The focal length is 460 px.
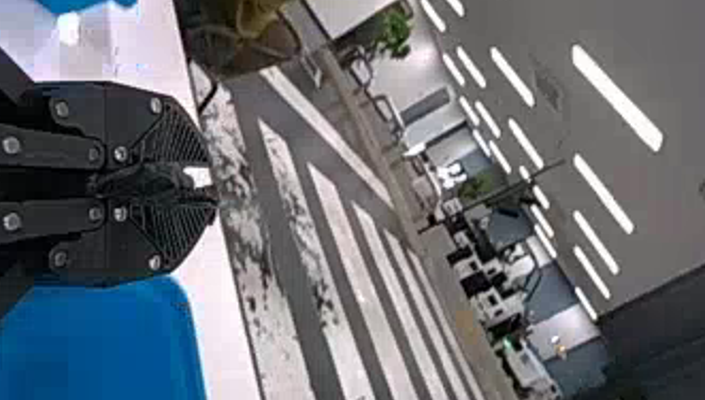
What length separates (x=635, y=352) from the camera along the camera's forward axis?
1.256 meters

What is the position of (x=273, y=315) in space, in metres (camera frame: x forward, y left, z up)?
(2.176, 0.366, -0.538)

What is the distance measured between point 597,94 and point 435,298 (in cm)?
335.2

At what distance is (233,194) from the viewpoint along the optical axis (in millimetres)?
2439

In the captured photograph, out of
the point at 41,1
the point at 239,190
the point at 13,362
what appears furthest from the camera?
the point at 239,190

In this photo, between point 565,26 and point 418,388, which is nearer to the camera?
point 418,388

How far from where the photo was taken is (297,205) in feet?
10.661

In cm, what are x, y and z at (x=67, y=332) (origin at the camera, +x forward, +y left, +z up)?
(27.5, 16.8, -7.8)

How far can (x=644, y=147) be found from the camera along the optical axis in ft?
14.093

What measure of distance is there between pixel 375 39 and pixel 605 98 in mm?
4004

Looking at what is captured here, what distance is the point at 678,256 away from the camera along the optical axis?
4.868 metres

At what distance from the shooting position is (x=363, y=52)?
747.7 centimetres

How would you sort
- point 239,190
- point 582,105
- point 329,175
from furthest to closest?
point 582,105
point 329,175
point 239,190

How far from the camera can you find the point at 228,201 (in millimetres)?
2351

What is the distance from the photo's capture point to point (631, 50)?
362.8 centimetres

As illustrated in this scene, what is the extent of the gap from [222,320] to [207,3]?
1.399m

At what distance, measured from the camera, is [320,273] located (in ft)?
9.853

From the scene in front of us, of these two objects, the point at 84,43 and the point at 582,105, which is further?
the point at 582,105

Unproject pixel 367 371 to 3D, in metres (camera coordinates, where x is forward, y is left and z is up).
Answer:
(2.867, -0.091, -1.047)

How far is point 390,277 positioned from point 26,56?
14.546ft

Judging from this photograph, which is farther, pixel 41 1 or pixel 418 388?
pixel 418 388

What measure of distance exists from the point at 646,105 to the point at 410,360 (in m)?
2.940

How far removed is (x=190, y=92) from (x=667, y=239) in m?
5.592
